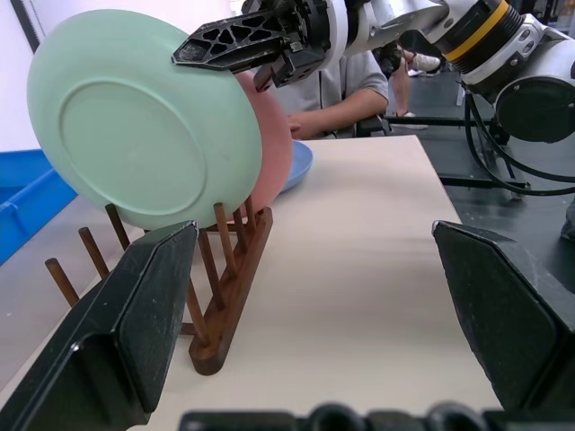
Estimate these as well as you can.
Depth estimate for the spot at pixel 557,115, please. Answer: Depth: 27.3 centimetres.
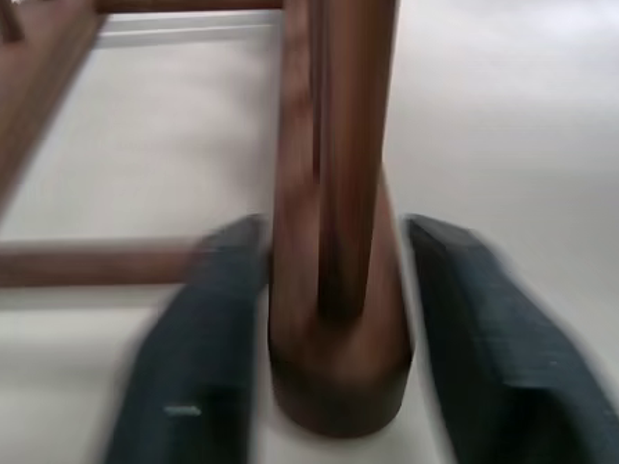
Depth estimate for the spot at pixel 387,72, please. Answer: Depth: 6.2 centimetres.
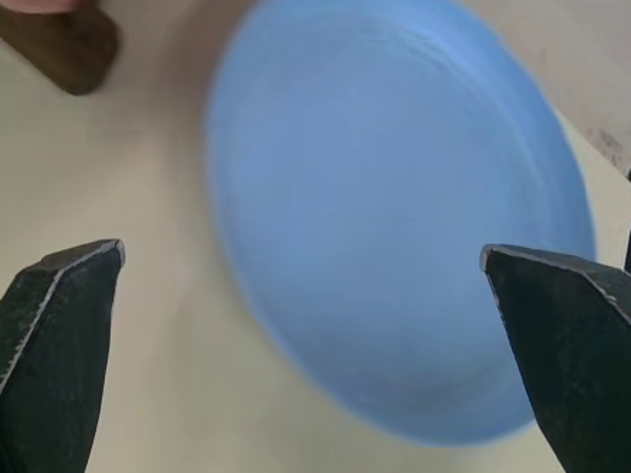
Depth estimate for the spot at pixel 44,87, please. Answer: Depth: 17.6 centimetres.
